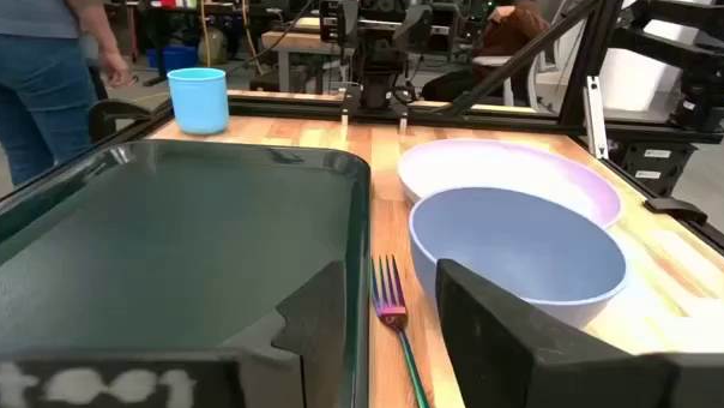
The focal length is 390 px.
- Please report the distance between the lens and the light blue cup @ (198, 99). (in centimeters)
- approx. 59.7 cm
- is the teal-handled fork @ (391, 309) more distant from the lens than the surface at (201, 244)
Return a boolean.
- false
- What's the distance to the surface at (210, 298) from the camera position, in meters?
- approx. 0.307 m
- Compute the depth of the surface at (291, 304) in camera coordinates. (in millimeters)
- approx. 77 mm
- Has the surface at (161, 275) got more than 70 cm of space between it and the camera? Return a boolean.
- false
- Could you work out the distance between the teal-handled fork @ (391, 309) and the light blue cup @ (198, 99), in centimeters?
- approx. 47.4 cm
